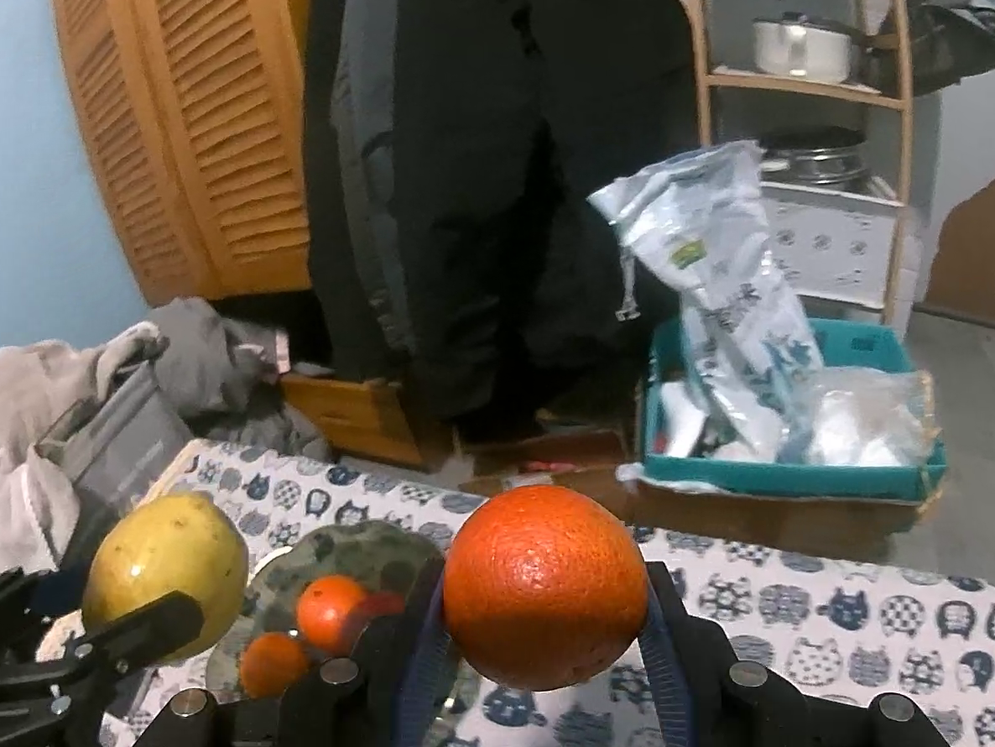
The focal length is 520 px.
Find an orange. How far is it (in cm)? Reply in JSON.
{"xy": [544, 575], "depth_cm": 9.4}
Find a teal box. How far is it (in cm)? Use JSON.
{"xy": [846, 343], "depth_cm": 63.0}
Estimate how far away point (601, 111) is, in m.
0.487
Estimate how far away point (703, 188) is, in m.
0.498
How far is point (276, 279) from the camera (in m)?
0.805
